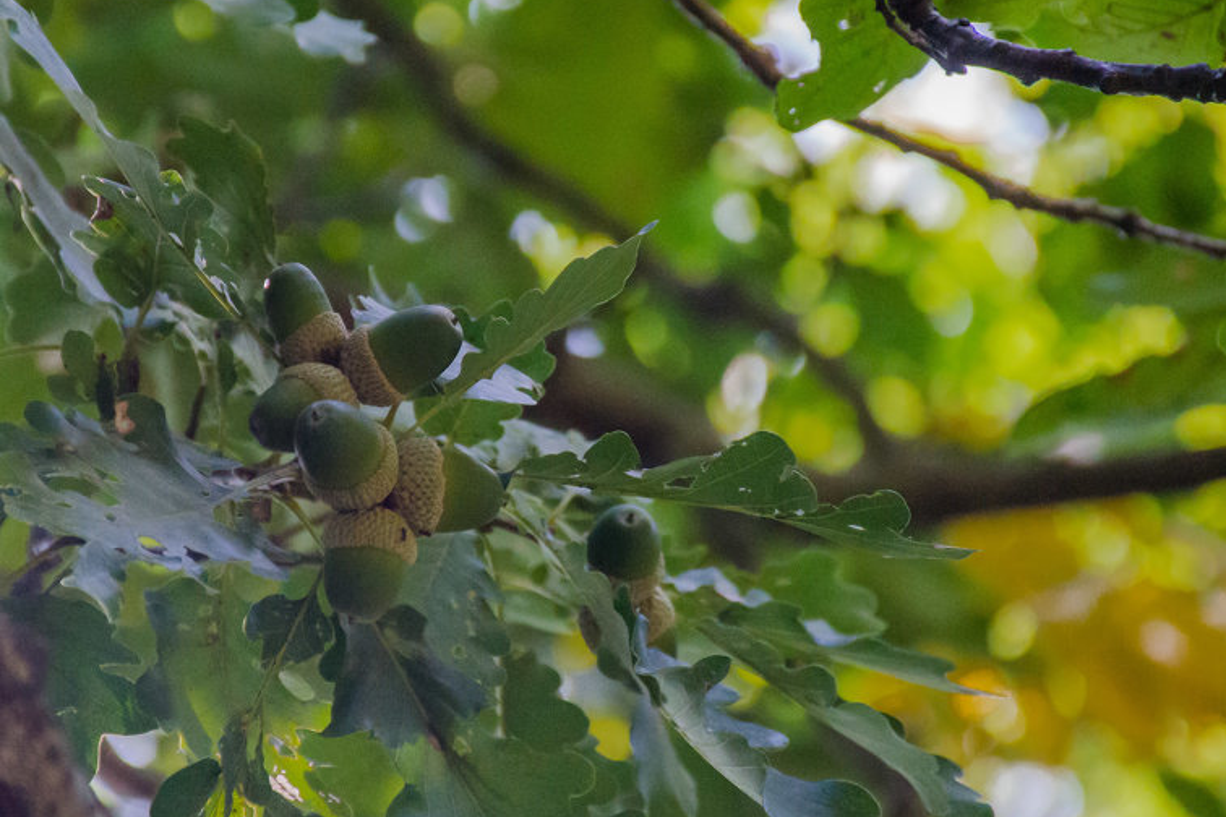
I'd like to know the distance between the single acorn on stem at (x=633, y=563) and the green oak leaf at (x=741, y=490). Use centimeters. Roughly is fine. 3
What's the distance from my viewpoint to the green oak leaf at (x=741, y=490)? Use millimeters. 434
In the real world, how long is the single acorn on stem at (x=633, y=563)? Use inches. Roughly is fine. 1
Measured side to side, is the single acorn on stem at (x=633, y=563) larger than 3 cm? nope
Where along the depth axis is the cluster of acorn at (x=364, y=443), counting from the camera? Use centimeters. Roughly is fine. 42
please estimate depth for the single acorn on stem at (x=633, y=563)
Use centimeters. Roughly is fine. 45
